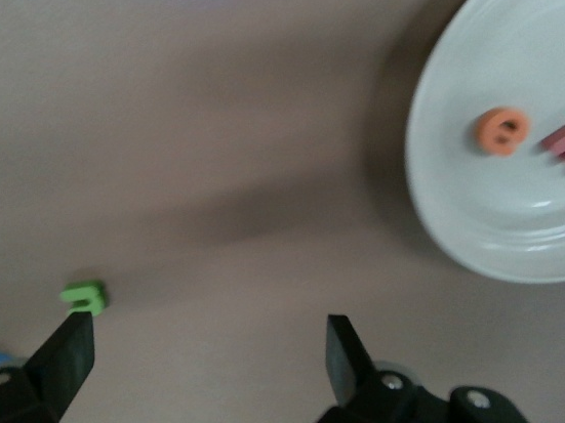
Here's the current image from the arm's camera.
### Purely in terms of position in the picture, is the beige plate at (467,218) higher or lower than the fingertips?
higher

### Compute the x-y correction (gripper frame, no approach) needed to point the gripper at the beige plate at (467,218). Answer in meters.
right 0.147 metres, up 0.028 metres

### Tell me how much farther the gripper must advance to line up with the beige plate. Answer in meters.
0.073 metres

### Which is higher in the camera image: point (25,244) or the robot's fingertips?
point (25,244)

